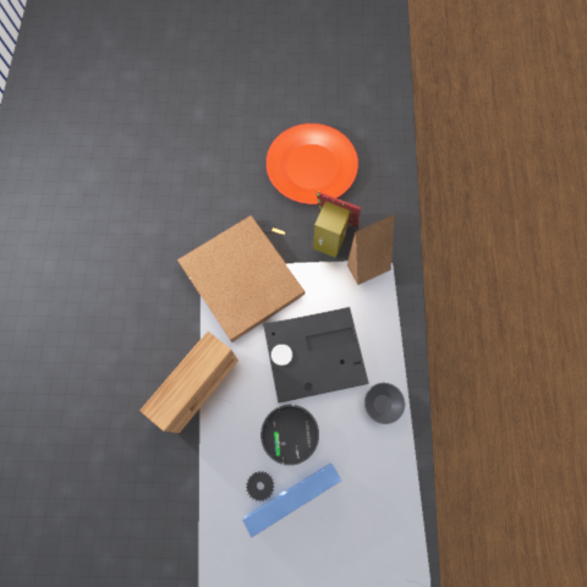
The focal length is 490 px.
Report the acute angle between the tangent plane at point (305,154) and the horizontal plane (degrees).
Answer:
0
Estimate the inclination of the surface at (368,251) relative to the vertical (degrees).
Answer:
16
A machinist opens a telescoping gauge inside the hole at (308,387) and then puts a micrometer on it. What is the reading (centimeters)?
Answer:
1.7
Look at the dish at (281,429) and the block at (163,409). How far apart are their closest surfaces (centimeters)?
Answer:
11.9
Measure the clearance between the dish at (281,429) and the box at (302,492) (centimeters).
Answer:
2.8
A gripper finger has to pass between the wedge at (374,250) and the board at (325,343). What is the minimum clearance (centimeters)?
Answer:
5.6
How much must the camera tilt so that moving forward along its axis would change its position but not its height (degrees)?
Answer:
72
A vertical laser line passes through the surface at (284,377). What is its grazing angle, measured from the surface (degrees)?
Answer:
90
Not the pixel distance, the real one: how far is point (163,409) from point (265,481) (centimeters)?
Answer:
23.7
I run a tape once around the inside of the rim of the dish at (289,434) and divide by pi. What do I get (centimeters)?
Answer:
10.3
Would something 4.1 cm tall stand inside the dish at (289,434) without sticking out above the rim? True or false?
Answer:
false
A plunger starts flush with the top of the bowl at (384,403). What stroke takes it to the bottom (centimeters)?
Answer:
2.2
